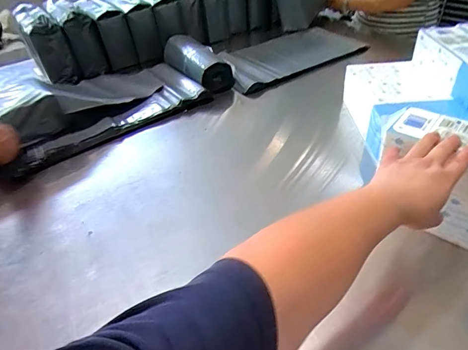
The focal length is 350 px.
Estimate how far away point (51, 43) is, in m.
1.07
